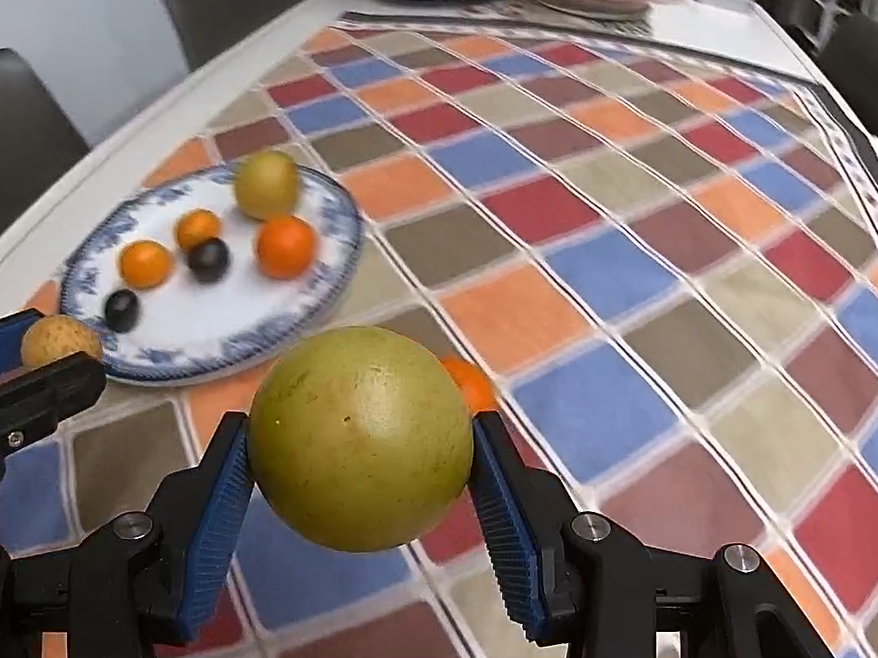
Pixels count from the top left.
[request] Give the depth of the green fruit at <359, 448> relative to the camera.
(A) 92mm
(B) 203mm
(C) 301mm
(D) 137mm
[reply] (A)
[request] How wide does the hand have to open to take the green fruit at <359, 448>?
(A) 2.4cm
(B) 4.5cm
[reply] (B)
